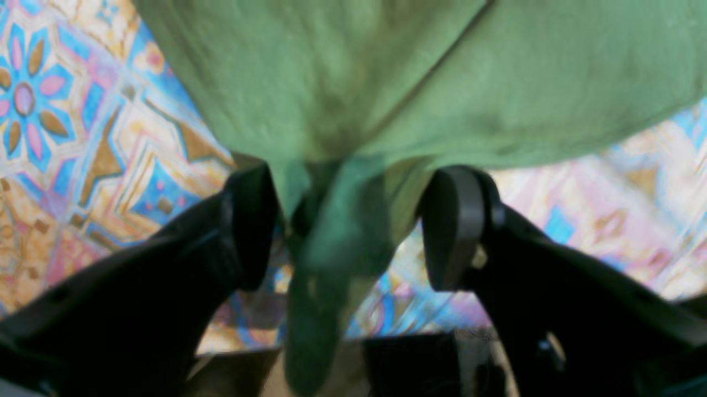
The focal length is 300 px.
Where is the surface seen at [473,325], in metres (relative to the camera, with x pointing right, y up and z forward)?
(0.059, -0.063, 0.153)

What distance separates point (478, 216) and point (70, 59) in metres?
0.193

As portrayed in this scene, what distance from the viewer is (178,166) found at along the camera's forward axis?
14.6cm

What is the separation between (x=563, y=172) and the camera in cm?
13.4

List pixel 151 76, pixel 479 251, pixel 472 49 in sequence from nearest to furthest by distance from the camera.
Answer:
pixel 479 251, pixel 472 49, pixel 151 76

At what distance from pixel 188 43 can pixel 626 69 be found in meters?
0.160

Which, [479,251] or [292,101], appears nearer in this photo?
[479,251]

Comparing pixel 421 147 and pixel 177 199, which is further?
pixel 177 199

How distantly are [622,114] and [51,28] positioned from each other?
0.817 feet

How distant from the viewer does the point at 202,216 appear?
7.9 cm

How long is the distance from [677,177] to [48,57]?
29.6cm

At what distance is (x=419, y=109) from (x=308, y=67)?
45mm

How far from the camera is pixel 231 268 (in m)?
0.085

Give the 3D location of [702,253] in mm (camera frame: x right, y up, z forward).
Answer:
(161, -25, 137)

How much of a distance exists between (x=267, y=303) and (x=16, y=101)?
164mm

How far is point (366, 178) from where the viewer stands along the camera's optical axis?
105mm

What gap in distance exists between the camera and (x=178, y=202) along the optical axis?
0.151 metres

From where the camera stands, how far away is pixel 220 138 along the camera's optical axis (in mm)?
122

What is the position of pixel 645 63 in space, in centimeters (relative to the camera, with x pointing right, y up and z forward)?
(10.2, 4.9, 10.5)

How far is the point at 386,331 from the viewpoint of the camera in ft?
0.520

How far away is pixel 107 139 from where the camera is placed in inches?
5.78

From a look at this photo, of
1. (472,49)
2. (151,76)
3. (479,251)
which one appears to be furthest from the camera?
(151,76)
